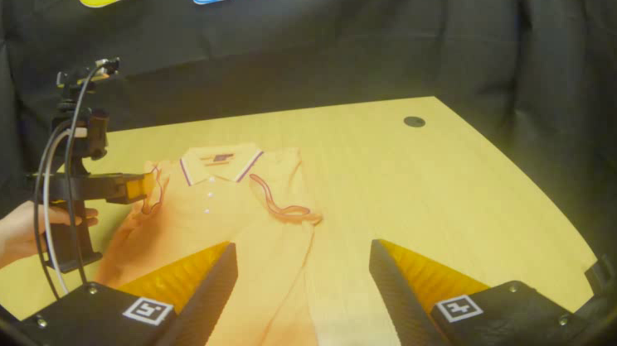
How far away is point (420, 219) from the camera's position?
37.3 centimetres

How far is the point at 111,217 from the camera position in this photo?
15.03 inches

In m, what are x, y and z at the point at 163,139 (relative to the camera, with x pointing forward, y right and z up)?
(0.600, -0.369, 0.085)

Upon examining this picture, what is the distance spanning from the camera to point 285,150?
508 mm

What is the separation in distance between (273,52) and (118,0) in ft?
1.624

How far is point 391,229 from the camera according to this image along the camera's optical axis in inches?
14.43

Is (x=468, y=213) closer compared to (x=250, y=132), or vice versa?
(x=468, y=213)

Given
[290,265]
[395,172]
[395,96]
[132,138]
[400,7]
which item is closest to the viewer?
[290,265]

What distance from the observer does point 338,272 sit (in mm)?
320

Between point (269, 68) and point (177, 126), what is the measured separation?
0.308 metres

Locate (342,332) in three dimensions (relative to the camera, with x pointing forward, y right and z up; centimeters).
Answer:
(25.2, 4.0, -21.2)

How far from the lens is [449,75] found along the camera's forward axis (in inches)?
24.99

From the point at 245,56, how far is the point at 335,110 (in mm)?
283

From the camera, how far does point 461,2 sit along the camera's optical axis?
1.595 ft

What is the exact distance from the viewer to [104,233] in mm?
352

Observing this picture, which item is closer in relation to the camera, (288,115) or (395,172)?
(395,172)

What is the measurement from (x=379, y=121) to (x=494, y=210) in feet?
1.188

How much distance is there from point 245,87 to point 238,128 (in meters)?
0.133

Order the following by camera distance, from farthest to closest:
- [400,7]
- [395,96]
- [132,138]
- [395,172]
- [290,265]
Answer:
[395,96], [132,138], [400,7], [395,172], [290,265]

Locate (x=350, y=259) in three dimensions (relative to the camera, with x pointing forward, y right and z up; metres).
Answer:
(0.334, 0.055, -0.132)

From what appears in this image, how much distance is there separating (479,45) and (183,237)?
2.840 ft

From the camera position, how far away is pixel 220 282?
121mm

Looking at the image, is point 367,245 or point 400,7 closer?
point 367,245
